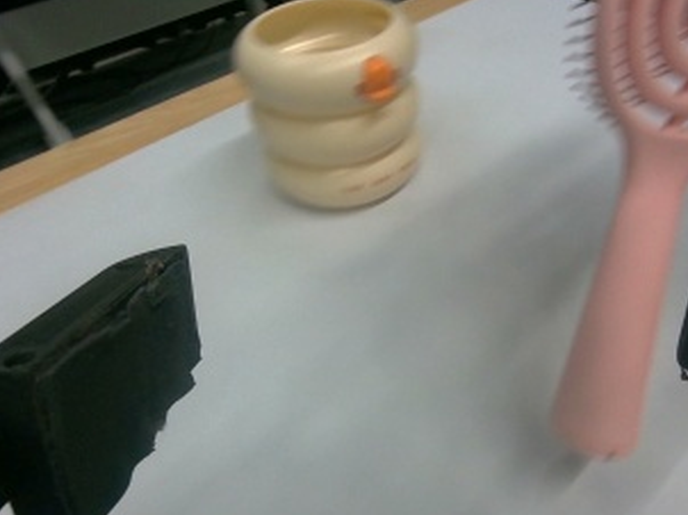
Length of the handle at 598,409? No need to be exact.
Around 10 centimeters
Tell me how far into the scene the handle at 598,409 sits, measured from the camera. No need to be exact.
Around 16 centimeters
